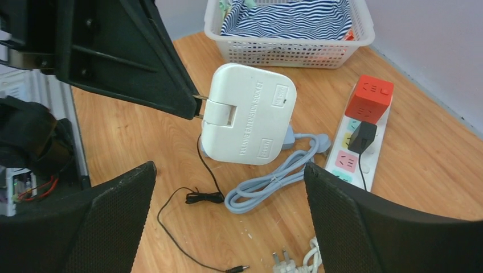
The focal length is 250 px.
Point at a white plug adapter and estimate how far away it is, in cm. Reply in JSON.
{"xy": [250, 113], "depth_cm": 15.6}
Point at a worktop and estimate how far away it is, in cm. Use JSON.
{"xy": [433, 164], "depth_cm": 45.2}
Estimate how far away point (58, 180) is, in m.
0.428
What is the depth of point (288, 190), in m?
0.428
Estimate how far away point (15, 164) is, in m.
0.353
